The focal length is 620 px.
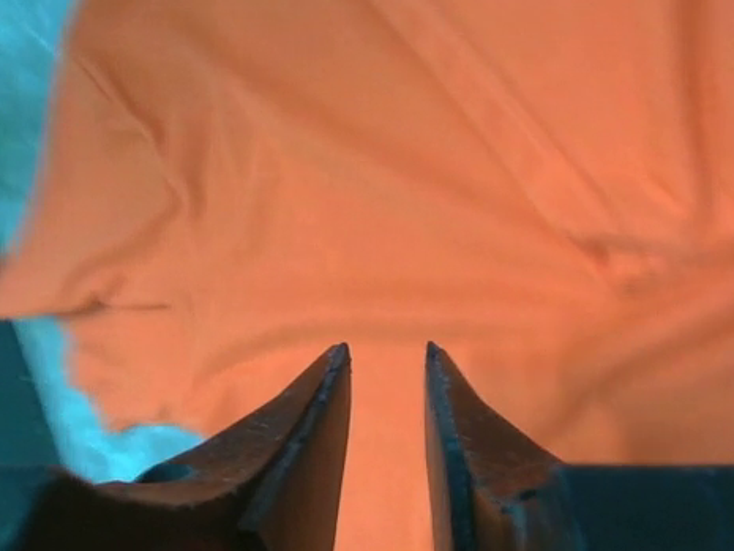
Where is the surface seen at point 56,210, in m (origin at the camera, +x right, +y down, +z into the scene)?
(-0.162, -0.034, 0.334)

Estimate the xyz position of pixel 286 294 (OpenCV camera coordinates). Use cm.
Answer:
(-3.4, 0.8, 26.7)

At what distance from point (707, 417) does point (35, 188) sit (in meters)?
0.336

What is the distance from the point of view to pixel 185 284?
0.984 feet

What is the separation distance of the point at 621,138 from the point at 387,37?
0.302ft

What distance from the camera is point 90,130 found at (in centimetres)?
32.7

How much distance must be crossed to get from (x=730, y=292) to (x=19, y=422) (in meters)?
0.412

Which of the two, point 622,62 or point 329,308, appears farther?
point 329,308

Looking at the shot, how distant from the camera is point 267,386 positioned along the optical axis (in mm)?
279

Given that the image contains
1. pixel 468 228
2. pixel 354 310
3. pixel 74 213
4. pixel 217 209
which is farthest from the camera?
pixel 74 213

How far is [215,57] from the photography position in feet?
0.895

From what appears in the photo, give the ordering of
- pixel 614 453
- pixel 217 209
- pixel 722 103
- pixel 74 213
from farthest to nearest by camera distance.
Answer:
pixel 74 213
pixel 217 209
pixel 614 453
pixel 722 103

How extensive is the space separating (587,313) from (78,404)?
306 mm

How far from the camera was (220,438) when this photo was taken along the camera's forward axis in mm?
92

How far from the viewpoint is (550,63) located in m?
0.195

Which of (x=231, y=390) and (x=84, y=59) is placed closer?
(x=231, y=390)

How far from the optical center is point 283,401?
4.23 inches

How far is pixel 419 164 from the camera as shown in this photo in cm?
22.5

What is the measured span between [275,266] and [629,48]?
160 mm

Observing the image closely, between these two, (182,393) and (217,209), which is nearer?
(217,209)

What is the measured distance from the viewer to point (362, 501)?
259mm

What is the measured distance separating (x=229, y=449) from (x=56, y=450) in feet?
1.182

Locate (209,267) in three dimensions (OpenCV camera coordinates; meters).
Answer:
(-0.072, -0.004, 0.290)
